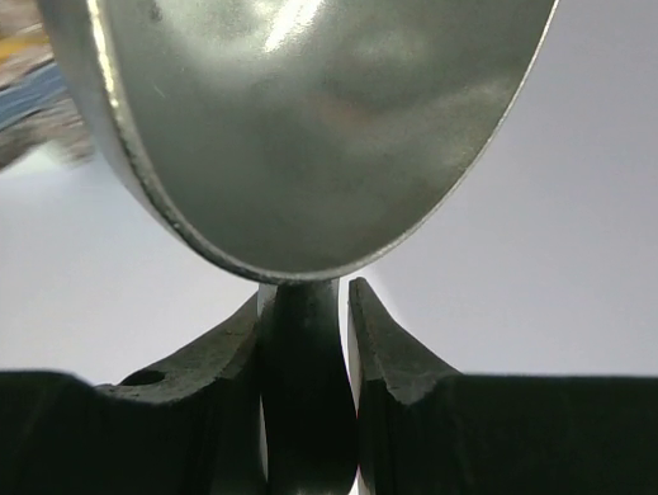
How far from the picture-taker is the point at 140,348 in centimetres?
43.5

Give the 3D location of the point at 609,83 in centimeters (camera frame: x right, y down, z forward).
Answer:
(28.5, -16.7, 49.3)

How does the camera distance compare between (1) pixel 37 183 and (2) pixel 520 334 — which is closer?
(1) pixel 37 183

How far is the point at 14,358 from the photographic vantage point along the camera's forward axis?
372 mm

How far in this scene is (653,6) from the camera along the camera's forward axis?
45.5cm

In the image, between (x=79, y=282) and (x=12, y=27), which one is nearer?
(x=12, y=27)

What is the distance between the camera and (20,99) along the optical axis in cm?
38.0

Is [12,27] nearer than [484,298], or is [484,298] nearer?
[12,27]

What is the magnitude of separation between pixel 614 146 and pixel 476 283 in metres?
0.223

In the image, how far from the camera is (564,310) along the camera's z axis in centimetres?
57.4

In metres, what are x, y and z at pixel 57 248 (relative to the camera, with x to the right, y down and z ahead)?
(-0.229, 0.000, 0.421)

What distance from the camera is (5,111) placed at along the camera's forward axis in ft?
1.252

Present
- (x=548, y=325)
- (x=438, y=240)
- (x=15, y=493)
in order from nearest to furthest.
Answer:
(x=15, y=493) → (x=548, y=325) → (x=438, y=240)

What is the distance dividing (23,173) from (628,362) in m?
0.631

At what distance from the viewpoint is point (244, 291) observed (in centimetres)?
53.0

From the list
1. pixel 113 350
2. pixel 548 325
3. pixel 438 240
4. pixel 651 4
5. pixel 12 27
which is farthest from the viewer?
pixel 438 240

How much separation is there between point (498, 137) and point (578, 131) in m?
0.086

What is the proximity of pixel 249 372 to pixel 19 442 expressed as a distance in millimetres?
46

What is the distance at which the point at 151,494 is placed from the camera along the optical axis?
0.111 ft

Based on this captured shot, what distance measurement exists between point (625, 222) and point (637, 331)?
11.9 cm

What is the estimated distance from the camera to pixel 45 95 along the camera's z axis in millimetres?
392

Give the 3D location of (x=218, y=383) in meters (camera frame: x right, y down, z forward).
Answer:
(-0.016, 0.020, 0.073)

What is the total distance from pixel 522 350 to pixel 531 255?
121 mm
